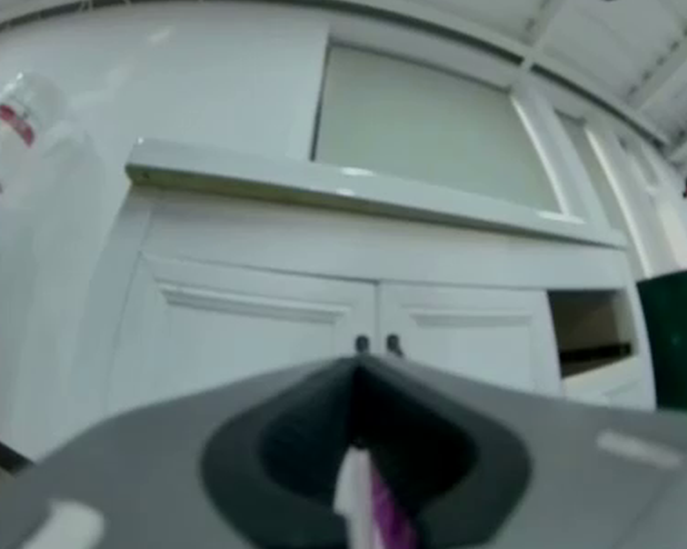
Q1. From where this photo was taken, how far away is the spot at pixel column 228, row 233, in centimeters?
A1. 32.0 centimeters

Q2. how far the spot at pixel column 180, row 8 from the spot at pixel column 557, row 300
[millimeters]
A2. 2553 millimeters

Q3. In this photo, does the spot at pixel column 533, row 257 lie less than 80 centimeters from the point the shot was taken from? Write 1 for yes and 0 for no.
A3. 1

